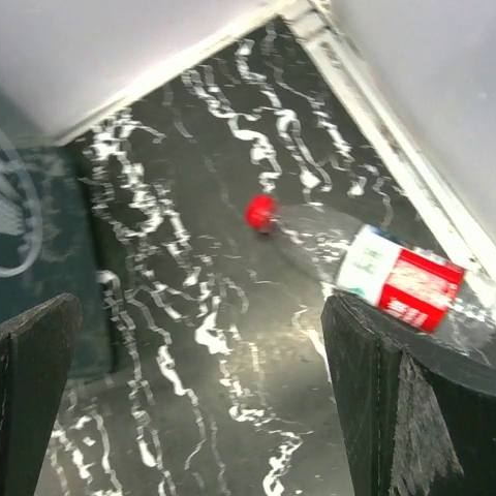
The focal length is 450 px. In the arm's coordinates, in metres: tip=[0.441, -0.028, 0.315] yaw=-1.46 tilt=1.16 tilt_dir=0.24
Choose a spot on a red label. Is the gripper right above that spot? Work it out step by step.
Red label: at (420, 288)
Where the gripper would land: (296, 350)
Error right in the image ~ 0.106 m
Error up in the image ~ 0.042 m
Image right, in the arm's axes = (cos(yaw), sin(yaw)) = (cos(-1.46), sin(-1.46)) = (0.111, -0.994)
Image up, in the arm's axes = (-sin(yaw), cos(yaw)) = (0.994, 0.111)
Move = error right * image right + error up * image up = 0.106 * (0.111, -0.994) + 0.042 * (0.994, 0.111) = (0.054, -0.101) m
Goal = tip + move = (0.441, -0.028) + (0.054, -0.101) = (0.495, -0.129) m
Length of the move = sqrt(0.054**2 + (-0.101)**2) = 0.115 m
Lined up (within 0.02 m)? 0.115 >= 0.02, so no
